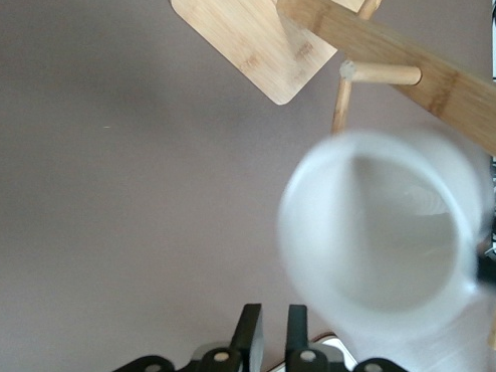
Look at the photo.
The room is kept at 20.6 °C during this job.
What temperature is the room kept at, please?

20.6 °C

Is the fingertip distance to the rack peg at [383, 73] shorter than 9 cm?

no

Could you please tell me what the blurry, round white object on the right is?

A cup

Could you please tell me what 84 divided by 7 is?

84 divided by 7 is 12.

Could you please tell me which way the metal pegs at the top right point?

The pegs are wooden, not metal.

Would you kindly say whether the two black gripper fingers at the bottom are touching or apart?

Apart

